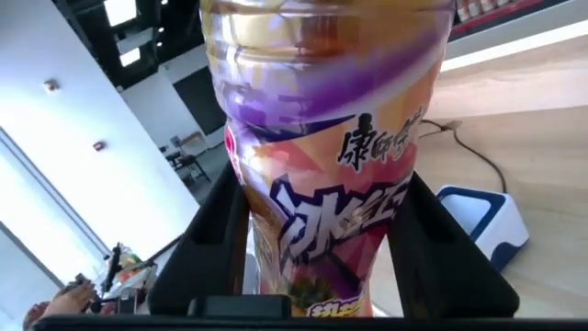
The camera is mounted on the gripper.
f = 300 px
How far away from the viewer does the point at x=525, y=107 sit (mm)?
591
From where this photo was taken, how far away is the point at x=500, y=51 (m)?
0.465
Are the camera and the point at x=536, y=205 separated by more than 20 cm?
Yes.
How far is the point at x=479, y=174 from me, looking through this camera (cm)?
51.0
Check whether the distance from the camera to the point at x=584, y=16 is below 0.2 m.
No.
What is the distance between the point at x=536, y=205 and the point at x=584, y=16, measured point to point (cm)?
25.3
